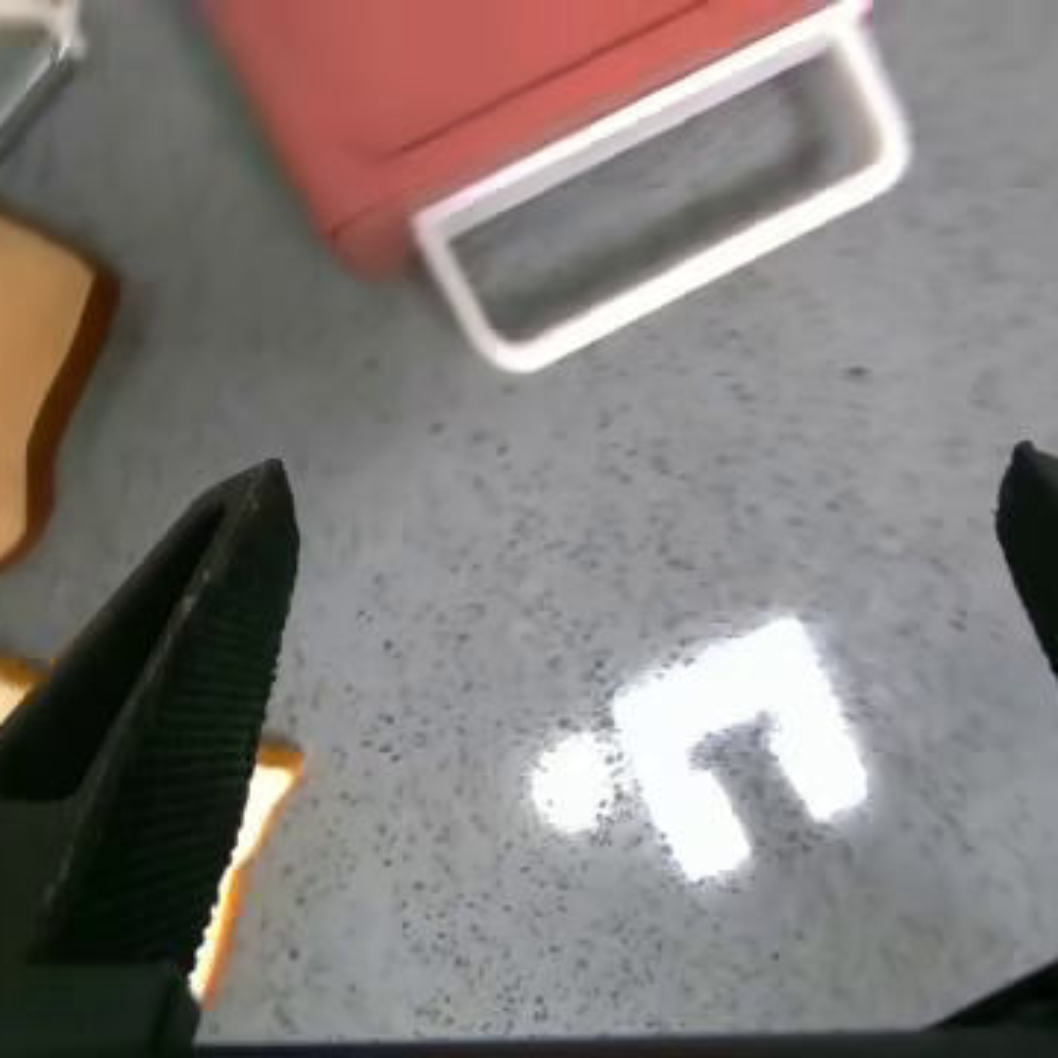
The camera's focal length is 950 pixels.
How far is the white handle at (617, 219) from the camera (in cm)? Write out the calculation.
Real span: about 15.0 cm
Edge pixels: (449, 304), (888, 84)
Span in the image = sqrt((888 - 449)^2 + (304 - 84)^2) = 491 px
Depth = focal length * real span / span in the image = 950 * 15.0 / 491 = 29.0 cm
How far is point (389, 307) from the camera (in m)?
0.321
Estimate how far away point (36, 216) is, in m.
0.308
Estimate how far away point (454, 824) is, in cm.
33.6
